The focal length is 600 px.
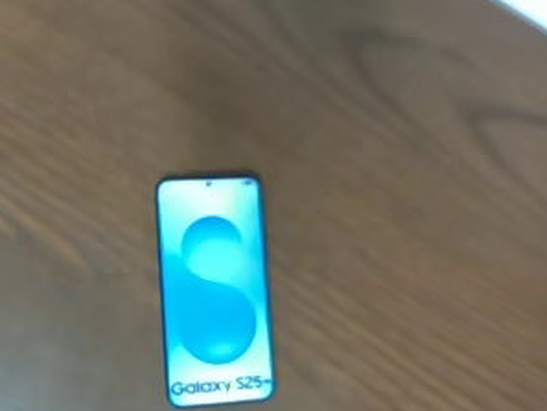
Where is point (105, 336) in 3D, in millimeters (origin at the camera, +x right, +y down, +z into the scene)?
(-115, 89, 393)

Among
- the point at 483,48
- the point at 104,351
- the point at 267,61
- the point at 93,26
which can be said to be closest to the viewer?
the point at 104,351

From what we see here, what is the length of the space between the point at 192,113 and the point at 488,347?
287 millimetres

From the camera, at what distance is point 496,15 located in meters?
0.527

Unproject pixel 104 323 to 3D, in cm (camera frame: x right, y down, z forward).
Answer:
(-11.6, 8.0, 39.5)

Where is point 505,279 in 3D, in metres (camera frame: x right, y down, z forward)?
(0.180, 0.059, 0.488)

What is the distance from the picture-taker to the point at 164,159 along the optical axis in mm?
427

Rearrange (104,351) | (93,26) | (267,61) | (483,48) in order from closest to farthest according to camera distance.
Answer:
(104,351) → (93,26) → (267,61) → (483,48)

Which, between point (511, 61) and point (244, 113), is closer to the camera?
point (244, 113)

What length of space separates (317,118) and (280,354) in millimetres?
178

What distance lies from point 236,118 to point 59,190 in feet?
0.454

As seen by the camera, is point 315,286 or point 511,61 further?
point 511,61

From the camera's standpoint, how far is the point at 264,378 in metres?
0.412

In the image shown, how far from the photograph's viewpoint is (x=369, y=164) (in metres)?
0.472

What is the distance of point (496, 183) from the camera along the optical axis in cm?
50.0

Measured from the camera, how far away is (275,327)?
1.405ft

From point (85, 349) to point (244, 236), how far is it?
0.134 metres

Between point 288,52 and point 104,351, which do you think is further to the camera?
point 288,52

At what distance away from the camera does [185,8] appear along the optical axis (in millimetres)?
451

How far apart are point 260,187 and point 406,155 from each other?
0.401 ft

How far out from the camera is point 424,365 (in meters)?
0.456

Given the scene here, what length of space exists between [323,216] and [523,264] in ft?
0.558

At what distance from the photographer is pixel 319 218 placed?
45.3 cm
